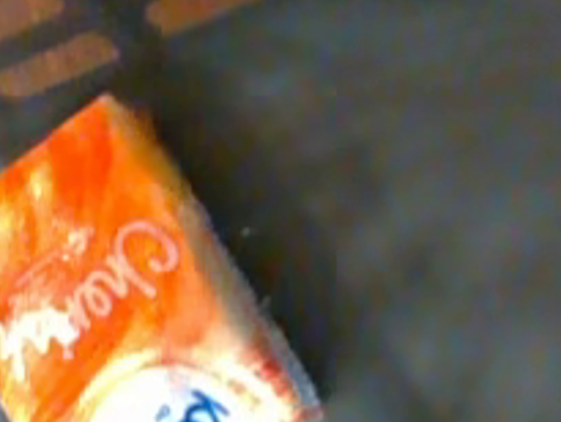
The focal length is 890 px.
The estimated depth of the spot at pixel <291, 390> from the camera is 6.6 inches.
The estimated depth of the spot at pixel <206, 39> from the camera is 7.5 inches.
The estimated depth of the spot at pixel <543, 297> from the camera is 7.1 inches.
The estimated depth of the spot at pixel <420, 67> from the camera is 7.5 inches.
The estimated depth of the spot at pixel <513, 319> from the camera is 7.1 inches.
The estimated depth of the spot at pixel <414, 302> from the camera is 7.3 inches.
